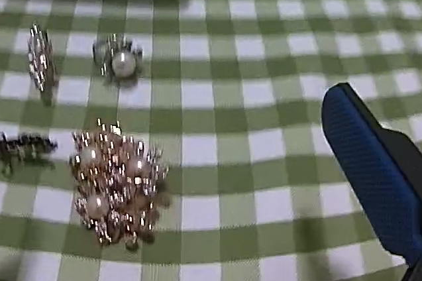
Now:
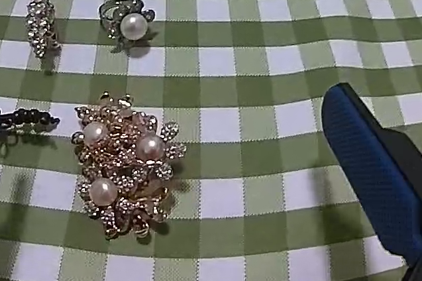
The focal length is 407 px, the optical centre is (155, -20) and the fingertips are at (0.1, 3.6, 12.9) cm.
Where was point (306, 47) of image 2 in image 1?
[277, 81]
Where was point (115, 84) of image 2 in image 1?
[107, 114]
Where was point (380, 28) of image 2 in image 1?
[348, 63]
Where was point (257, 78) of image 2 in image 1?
[233, 109]
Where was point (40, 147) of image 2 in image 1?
[40, 168]
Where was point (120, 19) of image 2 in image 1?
[111, 56]
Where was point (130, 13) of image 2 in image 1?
[121, 50]
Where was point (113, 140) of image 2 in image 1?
[105, 162]
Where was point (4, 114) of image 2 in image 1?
[8, 139]
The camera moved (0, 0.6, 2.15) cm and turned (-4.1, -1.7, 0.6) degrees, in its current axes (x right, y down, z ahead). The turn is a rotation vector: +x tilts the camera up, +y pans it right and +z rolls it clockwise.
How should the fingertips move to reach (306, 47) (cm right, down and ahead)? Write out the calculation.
In image 1: (277, 81)
Lens distortion: too large to triangulate
Depth by eye: about 16.7 cm
Right of the camera: about 6.6 cm
Down from the camera: about 2.9 cm
Offset = (right, down, depth) - fingertips = (6.6, 2.9, 16.7) - (0.1, 3.6, 12.9) = (6.5, -0.7, 3.8) cm
Between the fingers? no
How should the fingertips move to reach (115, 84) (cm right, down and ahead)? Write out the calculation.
In image 1: (107, 114)
Lens distortion: small
Corrected for the turn = (107, 114) rotated by (4.1, 1.7, -0.6) degrees = (121, 82)
Parallax in x = 121 - 115 = 6 px, too small to triangulate
Depth by eye: about 15.7 cm
Right of the camera = (x - centre x) * depth / focal length = (115 - 155) * 15.7 / 407 = -1.5 cm
Down from the camera = (y - centre y) * depth / focal length = (84 - (-20)) * 15.7 / 407 = 4.0 cm
Offset = (right, down, depth) - fingertips = (-1.5, 4.0, 15.7) - (0.1, 3.6, 12.9) = (-1.6, 0.4, 2.8) cm
Between the fingers? no
